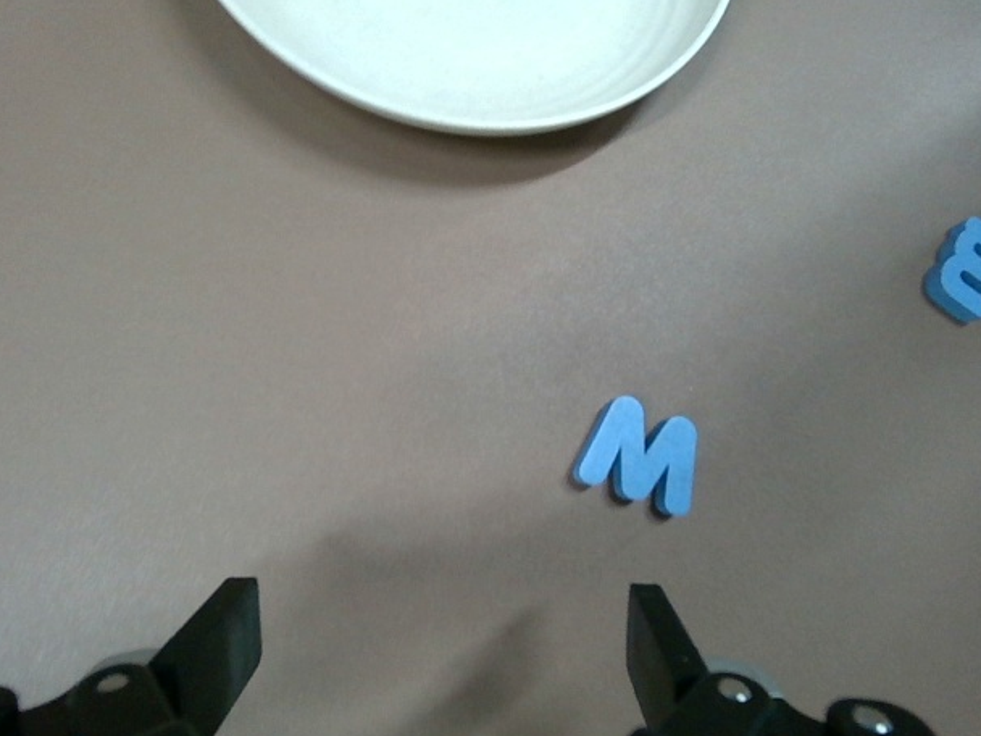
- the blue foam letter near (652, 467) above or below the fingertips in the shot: above
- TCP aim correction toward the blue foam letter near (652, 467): 0.06 m right / 0.03 m up
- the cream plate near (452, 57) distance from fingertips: 0.19 m
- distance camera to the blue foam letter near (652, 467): 0.20 m
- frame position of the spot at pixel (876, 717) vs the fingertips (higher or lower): lower
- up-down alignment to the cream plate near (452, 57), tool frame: 0.17 m up
